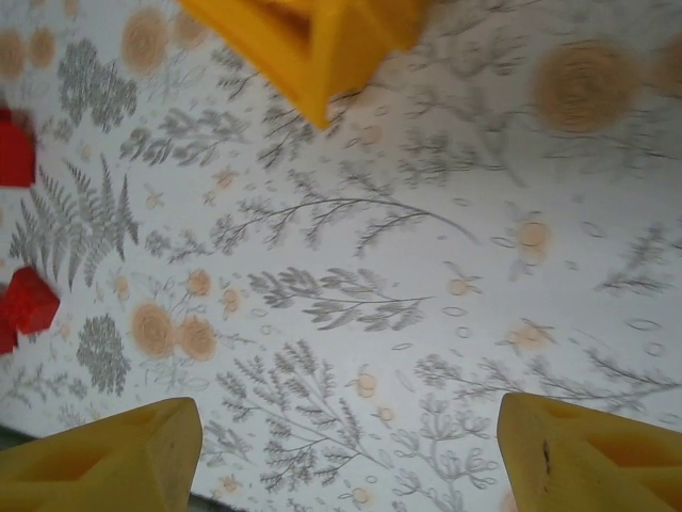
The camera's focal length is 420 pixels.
Q: Is the orange bin near (318, 53) located at the right of the gripper, in this picture? True or false?
A: False.
Q: tcp to the red lego near (32, 304) along the approach axis, how far
A: Around 205mm.
Q: right shift needed to reach the red lego near (32, 304)? True or false?
A: False.
Q: Along the gripper's pointing direction, how far is the fingertip plane from the orange bin near (318, 53)?
A: Around 105mm.
Q: How much higher or lower than the tool line is the orange bin near (318, 53), as seen by the wrist camera?
A: Up by 75mm.
